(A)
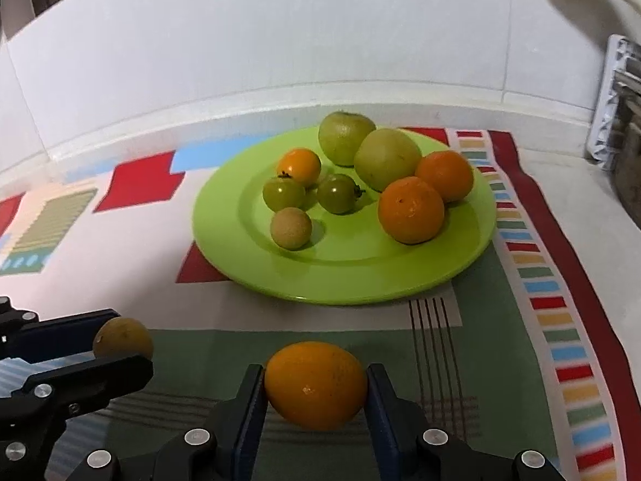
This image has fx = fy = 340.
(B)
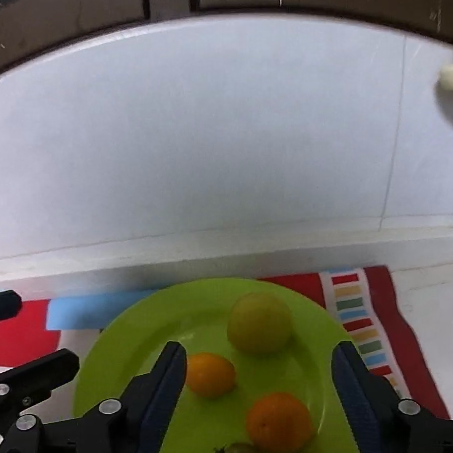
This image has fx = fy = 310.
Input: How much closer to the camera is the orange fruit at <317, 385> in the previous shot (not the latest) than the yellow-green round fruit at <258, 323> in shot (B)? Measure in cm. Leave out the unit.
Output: 11.9
